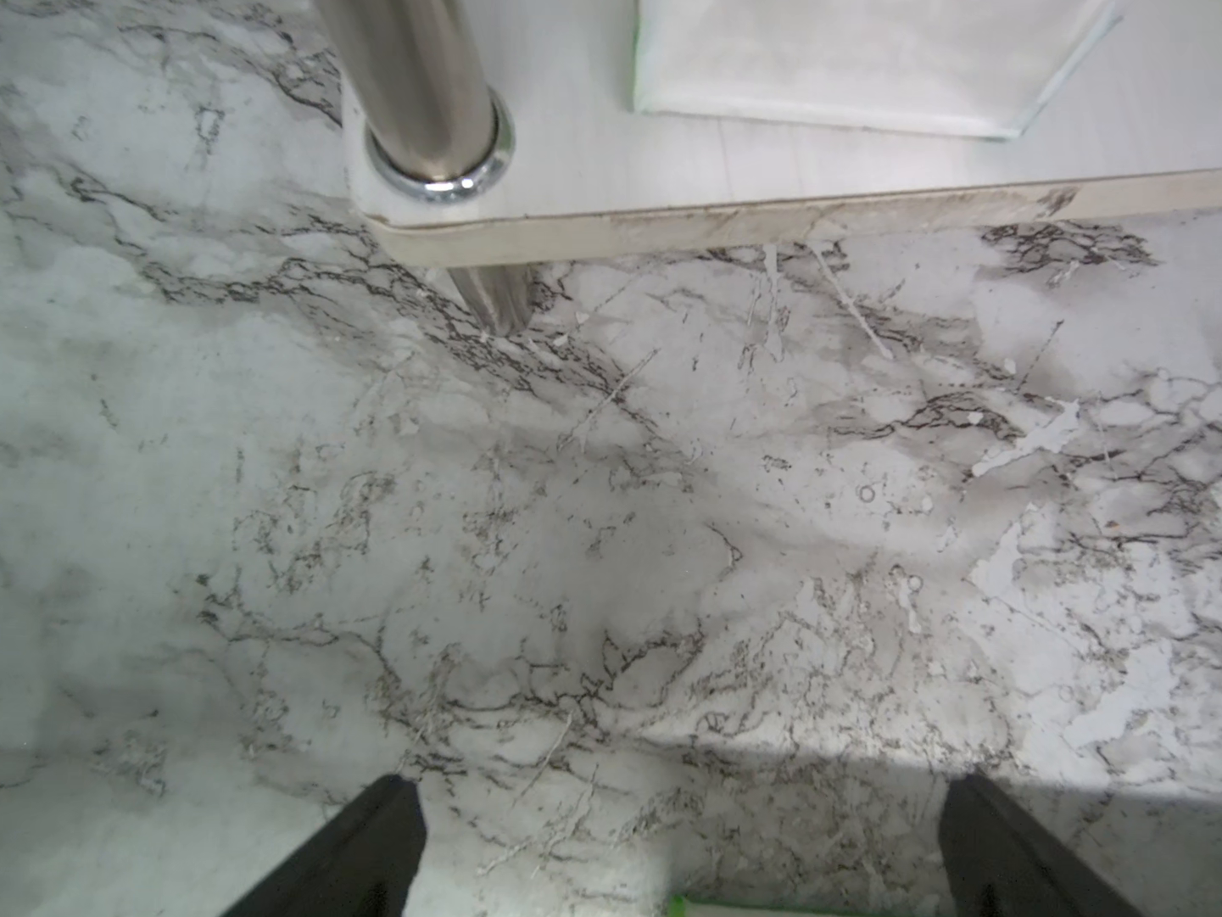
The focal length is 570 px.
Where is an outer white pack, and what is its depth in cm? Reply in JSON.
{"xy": [939, 47], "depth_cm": 11.1}
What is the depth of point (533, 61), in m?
0.127
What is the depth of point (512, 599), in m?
0.168
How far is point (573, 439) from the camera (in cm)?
17.8
